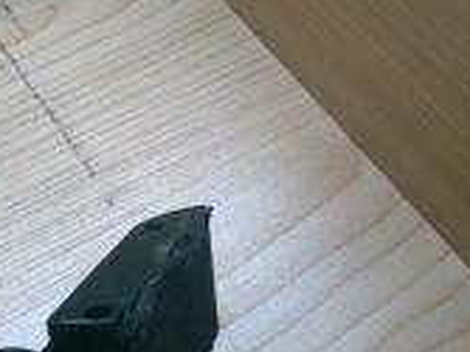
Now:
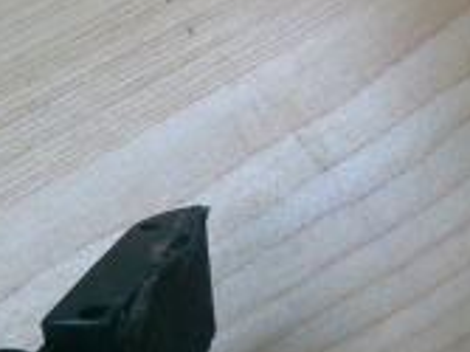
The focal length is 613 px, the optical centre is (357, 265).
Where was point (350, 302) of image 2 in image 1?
out of view
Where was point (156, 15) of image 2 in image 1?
[80, 188]
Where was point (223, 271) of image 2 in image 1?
out of view
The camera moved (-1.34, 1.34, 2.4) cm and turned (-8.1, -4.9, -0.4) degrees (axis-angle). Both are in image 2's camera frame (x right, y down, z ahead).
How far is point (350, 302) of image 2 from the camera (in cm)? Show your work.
Same point in image 1: out of view, so can't triangulate
Estimated depth ≈ 11.9 cm
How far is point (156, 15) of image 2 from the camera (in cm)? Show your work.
Same point in image 1: (80, 188)
Lens distortion: small
Without the rotation = (80, 188) rotated by (8.1, 4.9, 0.4) degrees = (135, 100)
Shift in y = 100 - 15 = 85 px
Pixels from centre = 100 - 265 = -165 px
Depth = (focal length · move down - pixels from centre · move ahead) / shift = (613 · 1.34 - (-165) · 2.4) / 85 = (821.42 - (-396)) / 85 = 1217.42 / 85 = 14.3 cm
